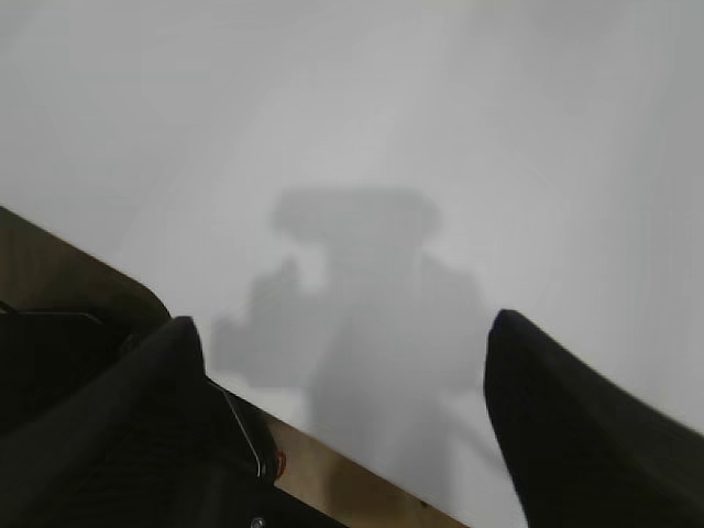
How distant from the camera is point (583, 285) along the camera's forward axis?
24.2 cm

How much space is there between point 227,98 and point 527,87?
0.146m

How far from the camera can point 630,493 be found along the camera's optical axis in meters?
0.065

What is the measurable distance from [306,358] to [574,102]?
0.579 ft

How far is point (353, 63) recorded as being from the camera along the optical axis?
26.6cm

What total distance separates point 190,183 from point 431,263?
0.380ft

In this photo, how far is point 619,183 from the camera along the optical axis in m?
0.254

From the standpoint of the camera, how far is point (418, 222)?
24.7cm

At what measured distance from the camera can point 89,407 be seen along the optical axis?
0.082m

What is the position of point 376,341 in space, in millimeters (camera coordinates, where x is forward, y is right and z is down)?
(233, 10, 42)

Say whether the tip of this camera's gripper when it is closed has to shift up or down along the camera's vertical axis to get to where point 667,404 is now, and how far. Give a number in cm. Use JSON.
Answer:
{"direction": "down", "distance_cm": 4.2}

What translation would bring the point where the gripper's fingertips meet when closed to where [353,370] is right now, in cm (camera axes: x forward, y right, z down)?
(10.8, 0.1, 2.8)

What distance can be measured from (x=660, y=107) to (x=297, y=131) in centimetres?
17.7

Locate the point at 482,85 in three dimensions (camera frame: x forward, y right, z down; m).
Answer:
(0.265, 0.063, -0.078)

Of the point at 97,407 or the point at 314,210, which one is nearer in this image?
the point at 97,407

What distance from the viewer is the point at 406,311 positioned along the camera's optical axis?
0.775 feet

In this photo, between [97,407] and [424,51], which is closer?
[97,407]

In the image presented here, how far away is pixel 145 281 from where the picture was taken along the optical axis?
0.237 meters

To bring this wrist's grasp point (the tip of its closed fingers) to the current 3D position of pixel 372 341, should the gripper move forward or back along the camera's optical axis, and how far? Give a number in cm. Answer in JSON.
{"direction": "forward", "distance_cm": 11.2}

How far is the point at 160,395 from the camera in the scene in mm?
94

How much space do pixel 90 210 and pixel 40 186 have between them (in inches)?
1.04

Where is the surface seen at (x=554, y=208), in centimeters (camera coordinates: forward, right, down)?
(25.0, 9.3, -1.6)

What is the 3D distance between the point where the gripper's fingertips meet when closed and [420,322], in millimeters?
119

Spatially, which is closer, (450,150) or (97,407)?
(97,407)

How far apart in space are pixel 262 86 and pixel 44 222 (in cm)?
11.6
